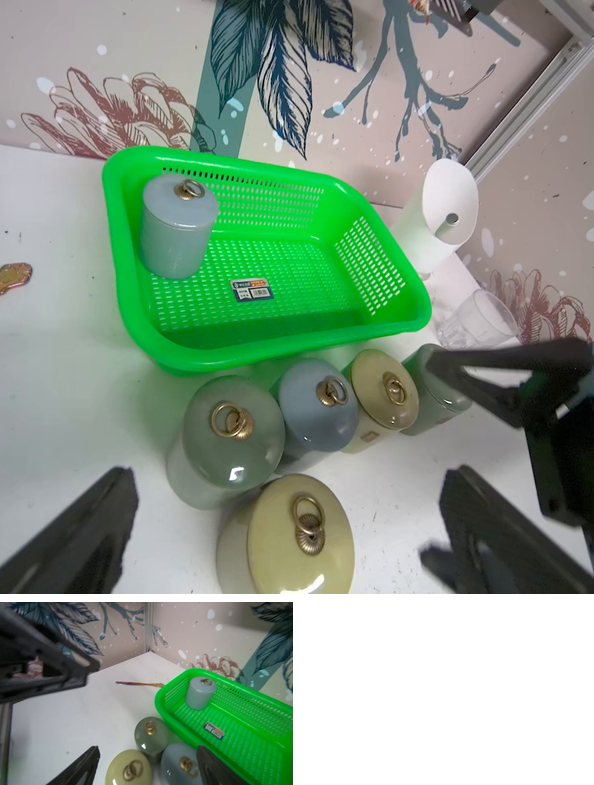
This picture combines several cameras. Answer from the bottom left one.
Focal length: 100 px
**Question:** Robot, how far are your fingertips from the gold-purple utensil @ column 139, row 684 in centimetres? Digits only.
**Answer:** 39.4

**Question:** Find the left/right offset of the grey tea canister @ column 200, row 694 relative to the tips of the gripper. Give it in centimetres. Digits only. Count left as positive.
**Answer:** -16.5

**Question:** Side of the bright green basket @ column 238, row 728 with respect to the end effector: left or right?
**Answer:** right

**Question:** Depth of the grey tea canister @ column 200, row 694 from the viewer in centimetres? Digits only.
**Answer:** 32.3

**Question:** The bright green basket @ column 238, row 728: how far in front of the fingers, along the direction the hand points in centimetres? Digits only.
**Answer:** 18.5

